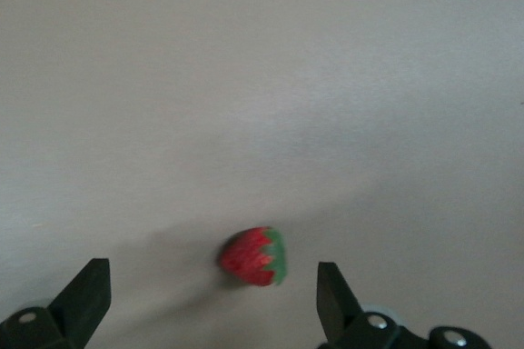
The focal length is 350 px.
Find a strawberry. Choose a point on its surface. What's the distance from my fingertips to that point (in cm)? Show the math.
Where the fingertips would meet: at (214, 281), depth ~ 16.4 cm
Strawberry: at (254, 257), depth ~ 18.3 cm
Ahead = object depth - fingertip depth = 18.3 - 16.4 = 1.9 cm
Right of the fingertips ~ 2.0 cm
Down from the fingertips ~ -0.5 cm
Distance = sqrt(ahead**2 + right**2 + down**2) = sqrt(1.9**2 + 2.0**2 + (-0.5)**2) = 2.8 cm
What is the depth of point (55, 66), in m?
0.198
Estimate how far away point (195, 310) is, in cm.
19.7
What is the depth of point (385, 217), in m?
0.226
